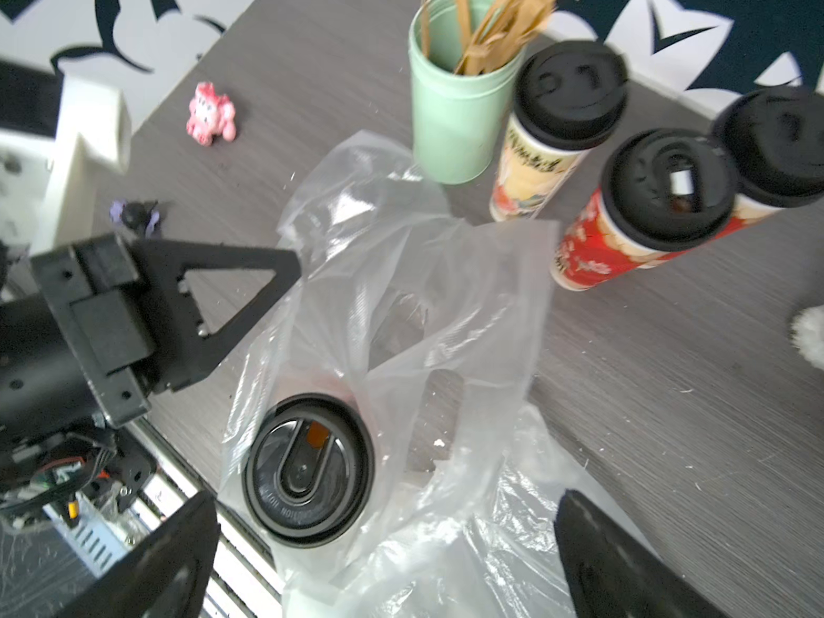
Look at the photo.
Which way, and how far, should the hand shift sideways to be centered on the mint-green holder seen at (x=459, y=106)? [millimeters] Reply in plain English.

The lateral move that lines the hand up with the mint-green holder seen at (x=459, y=106) is 60 mm to the right.

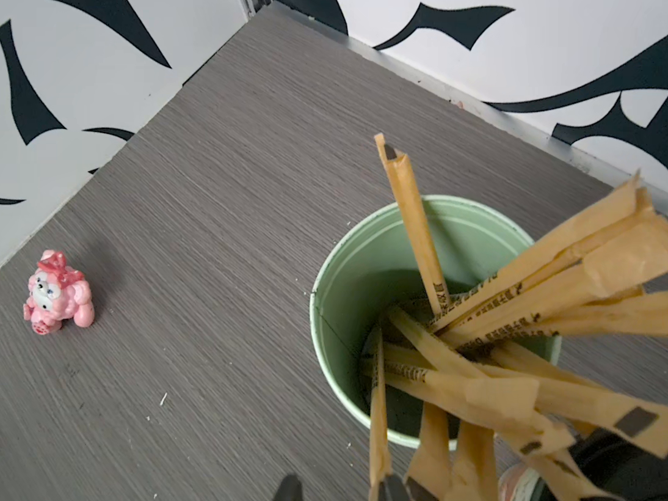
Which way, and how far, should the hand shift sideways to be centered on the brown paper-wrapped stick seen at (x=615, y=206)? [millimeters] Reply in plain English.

The lateral move that lines the hand up with the brown paper-wrapped stick seen at (x=615, y=206) is 82 mm to the right.

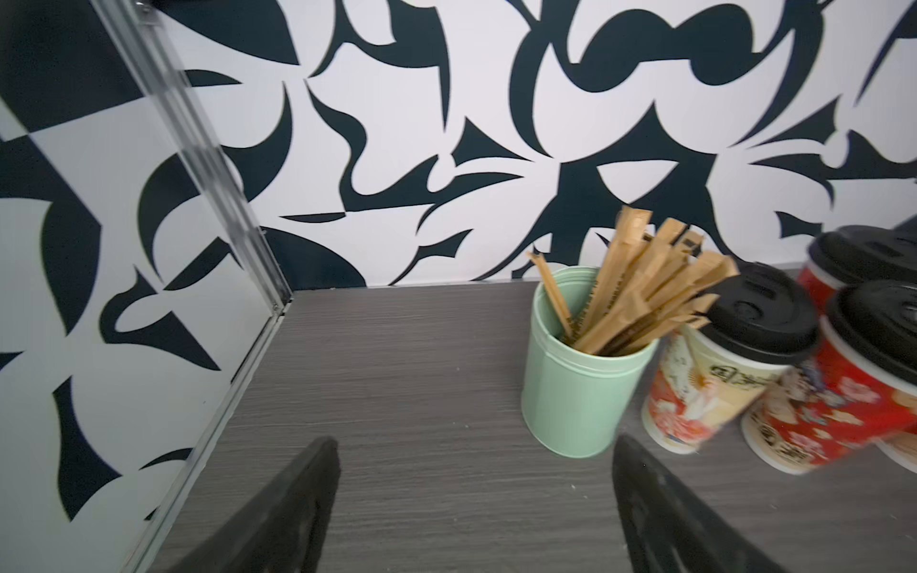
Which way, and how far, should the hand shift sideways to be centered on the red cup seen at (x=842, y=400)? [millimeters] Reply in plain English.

The lateral move that lines the hand up with the red cup seen at (x=842, y=400) is 288 mm to the right.

